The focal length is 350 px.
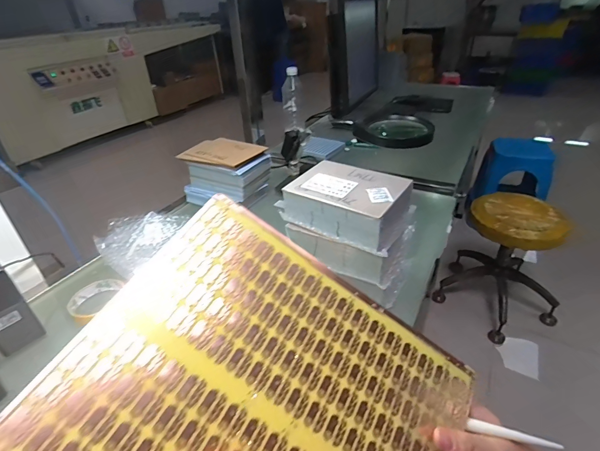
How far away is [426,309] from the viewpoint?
1.458 metres

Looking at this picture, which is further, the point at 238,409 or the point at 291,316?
the point at 291,316

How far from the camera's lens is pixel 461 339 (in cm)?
143.6

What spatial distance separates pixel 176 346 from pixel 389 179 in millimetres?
372

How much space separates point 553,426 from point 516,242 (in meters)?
0.770

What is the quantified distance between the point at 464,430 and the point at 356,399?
0.316ft

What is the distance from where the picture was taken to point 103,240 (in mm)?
613

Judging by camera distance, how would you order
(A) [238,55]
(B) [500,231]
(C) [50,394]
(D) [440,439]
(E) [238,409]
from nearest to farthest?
(C) [50,394] → (E) [238,409] → (D) [440,439] → (A) [238,55] → (B) [500,231]

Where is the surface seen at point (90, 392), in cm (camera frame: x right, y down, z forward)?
(-12.8, 10.2, 21.2)

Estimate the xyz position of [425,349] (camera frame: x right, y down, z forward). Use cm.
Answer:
(11.0, 10.9, 30.4)

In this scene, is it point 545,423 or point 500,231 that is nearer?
point 500,231

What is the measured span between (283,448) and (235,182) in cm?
56.1

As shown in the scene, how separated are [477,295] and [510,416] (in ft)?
1.587

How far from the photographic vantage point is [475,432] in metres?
0.281

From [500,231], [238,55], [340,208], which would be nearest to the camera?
[340,208]

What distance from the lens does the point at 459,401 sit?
0.962 ft

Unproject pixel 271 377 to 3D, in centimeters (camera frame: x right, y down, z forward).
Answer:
(-2.1, 11.1, 25.3)

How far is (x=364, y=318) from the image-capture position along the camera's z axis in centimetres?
30.0

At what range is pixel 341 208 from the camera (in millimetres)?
456

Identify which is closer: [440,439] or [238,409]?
[238,409]

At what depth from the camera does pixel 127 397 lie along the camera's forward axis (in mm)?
217

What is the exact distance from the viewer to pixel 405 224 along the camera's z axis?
0.533 m

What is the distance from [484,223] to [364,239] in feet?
3.095
